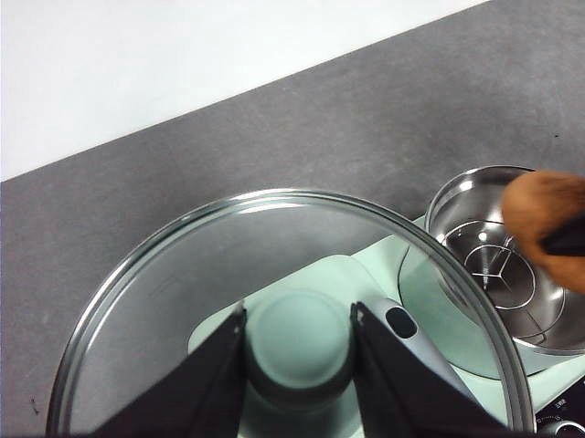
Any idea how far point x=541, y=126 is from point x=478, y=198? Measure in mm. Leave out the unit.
300
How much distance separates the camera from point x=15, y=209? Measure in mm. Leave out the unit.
488
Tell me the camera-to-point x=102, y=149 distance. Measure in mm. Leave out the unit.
539
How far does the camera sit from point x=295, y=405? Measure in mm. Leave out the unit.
102
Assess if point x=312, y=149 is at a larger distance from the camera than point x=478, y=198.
yes
